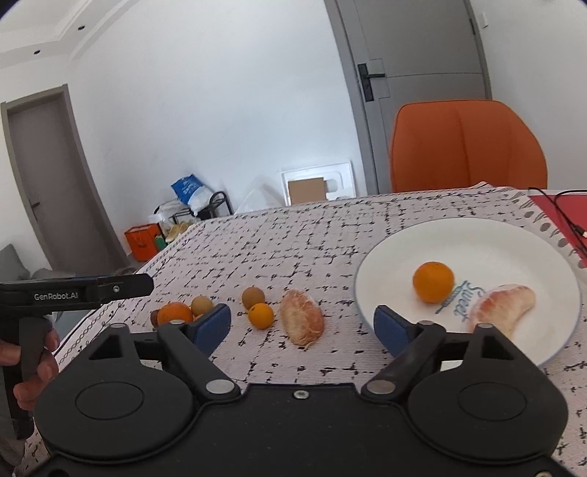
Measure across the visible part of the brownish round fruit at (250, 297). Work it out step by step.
True size ≈ 2.5 cm
Edge pixels: (241, 301), (263, 292)
Apparent size = √((263 − 241)² + (301 − 292)²) = 24 px
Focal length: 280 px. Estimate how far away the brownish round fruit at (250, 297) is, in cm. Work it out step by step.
Distance from the camera = focal length × true size ÷ apparent size = 280 × 2.5 ÷ 24 = 29.2 cm
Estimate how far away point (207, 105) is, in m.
1.666
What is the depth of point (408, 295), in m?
0.237
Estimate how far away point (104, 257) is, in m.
2.239
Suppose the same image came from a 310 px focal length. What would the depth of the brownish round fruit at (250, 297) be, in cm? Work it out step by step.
Distance from the camera = focal length × true size ÷ apparent size = 310 × 2.5 ÷ 24 = 32.3 cm
